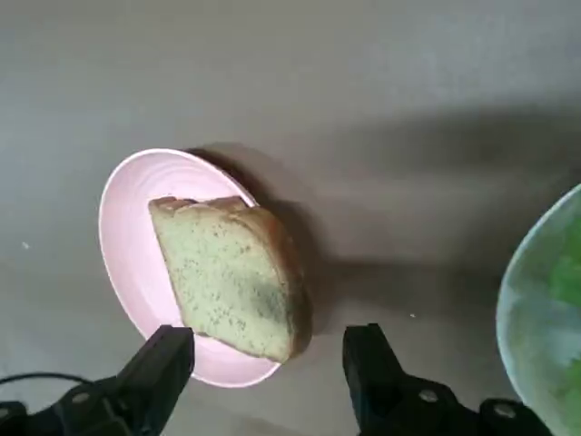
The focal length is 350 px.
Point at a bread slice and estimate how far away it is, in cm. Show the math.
Position in the image: (231, 258)
Endpoints: (212, 200), (261, 356)
Apparent span = sqrt((261 - 212)^2 + (356 - 200)^2) = 164 px
Physical span ≈ 10.5 cm
Depth = focal length * physical span / apparent span = 350 * 10.5 / 164 = 22.4 cm
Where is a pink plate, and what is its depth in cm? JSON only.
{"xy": [156, 173], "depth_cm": 26.8}
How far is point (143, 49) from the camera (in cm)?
25.9
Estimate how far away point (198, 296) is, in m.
0.265
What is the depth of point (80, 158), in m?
0.339
